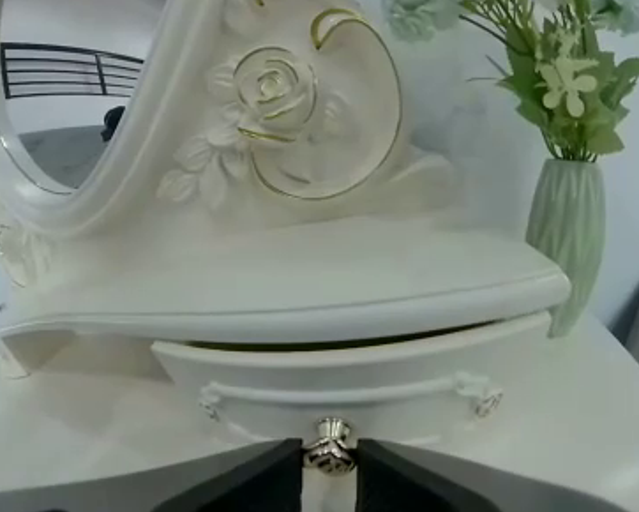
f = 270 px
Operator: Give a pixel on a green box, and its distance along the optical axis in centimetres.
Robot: I can't tell, because I don't see any green box.
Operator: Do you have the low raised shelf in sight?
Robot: Yes.
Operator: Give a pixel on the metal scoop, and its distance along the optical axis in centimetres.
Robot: There isn't a metal scoop in this view.
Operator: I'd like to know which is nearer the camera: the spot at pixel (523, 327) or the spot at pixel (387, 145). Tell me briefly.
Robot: That would be the spot at pixel (523, 327).
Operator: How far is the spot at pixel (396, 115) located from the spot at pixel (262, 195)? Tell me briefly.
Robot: Best guess: 11.3 centimetres.
